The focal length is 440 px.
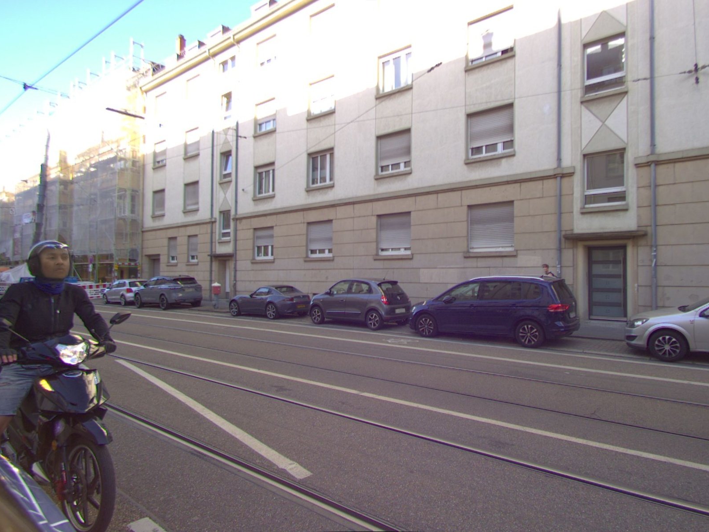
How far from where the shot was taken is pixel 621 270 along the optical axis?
41.9 feet

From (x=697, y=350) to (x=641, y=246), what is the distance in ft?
15.2

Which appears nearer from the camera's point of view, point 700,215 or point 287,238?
point 700,215

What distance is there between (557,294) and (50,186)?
43.3 meters

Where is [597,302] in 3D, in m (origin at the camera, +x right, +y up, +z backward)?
(7.39, -1.07, -13.16)

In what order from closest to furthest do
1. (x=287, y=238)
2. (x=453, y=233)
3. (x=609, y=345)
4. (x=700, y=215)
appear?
(x=609, y=345), (x=700, y=215), (x=453, y=233), (x=287, y=238)

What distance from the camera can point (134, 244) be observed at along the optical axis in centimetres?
3191

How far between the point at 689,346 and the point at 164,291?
20542mm

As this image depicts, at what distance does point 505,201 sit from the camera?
48.4 feet

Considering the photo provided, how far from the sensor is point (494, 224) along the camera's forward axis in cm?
1506

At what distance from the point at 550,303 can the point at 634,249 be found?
4.35m

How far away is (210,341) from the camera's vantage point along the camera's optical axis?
10.4 m

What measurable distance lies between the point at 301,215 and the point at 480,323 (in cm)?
1233

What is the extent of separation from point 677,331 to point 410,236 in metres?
9.91

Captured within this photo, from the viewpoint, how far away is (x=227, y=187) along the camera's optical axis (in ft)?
83.4

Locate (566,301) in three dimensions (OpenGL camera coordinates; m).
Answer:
(4.85, -0.80, -9.89)

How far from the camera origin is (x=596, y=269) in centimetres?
1320

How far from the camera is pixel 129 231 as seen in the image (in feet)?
105

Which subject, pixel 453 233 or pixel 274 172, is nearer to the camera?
pixel 453 233

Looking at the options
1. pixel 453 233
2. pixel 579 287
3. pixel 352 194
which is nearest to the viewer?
pixel 579 287

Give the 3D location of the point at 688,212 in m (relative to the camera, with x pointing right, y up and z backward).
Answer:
(8.85, 1.37, -11.30)

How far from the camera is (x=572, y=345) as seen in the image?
10324 millimetres
